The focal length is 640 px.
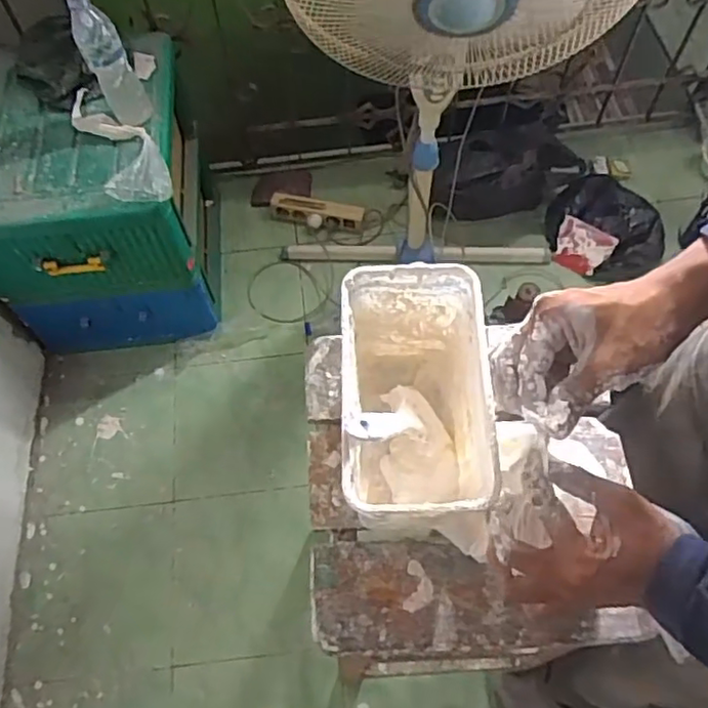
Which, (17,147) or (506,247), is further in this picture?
(506,247)

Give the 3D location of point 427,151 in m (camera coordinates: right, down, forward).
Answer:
(0.138, -0.380, 1.196)

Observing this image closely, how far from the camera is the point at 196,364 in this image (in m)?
1.40

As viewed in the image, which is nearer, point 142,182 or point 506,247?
point 142,182

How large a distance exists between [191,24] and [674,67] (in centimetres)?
118.9

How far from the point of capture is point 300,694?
1.14m

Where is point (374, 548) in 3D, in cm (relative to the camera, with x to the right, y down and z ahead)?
(1.8, 17.1, 57.0)

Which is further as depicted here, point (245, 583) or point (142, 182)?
point (245, 583)

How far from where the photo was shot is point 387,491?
583 millimetres

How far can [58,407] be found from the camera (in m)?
1.37

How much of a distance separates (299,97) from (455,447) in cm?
110.4

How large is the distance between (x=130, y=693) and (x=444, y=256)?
3.597 feet

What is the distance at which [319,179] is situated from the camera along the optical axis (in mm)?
1617

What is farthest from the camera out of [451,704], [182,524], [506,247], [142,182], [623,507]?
[506,247]

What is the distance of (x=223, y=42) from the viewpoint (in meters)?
1.28

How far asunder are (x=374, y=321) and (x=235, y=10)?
939mm

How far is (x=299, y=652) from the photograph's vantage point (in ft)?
3.84

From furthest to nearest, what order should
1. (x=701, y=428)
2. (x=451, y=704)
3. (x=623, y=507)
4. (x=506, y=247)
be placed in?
1. (x=506, y=247)
2. (x=451, y=704)
3. (x=701, y=428)
4. (x=623, y=507)

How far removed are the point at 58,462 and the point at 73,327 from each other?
282 mm

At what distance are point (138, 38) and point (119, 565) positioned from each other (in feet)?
3.26

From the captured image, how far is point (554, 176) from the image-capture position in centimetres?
147.7

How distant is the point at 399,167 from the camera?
5.297 ft

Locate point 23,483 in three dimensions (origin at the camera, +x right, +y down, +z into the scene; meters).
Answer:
(-0.659, 0.256, 1.261)
